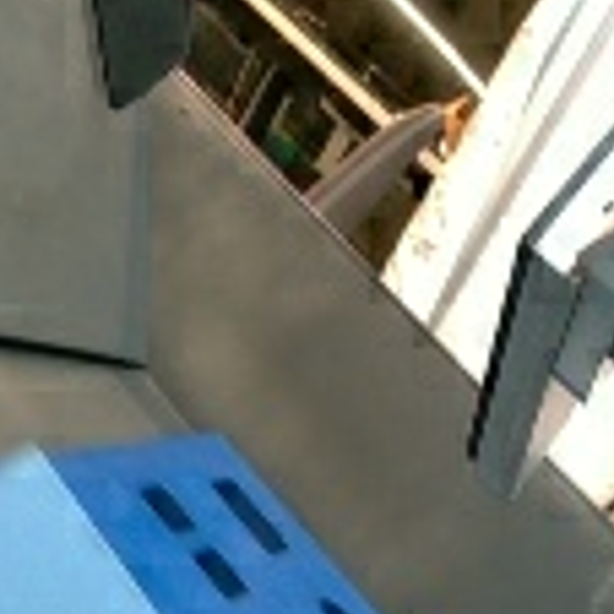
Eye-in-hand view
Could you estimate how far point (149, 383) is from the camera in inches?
24.4 inches.
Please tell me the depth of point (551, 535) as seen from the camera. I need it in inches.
20.9 inches.
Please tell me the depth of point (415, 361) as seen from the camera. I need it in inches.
22.6 inches.
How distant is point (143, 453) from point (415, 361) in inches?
9.3 inches.
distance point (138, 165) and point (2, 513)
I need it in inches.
19.4 inches.
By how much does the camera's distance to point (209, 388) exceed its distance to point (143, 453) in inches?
8.6 inches.
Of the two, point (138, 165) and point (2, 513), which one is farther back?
Point (138, 165).
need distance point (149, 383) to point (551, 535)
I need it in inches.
11.4 inches.
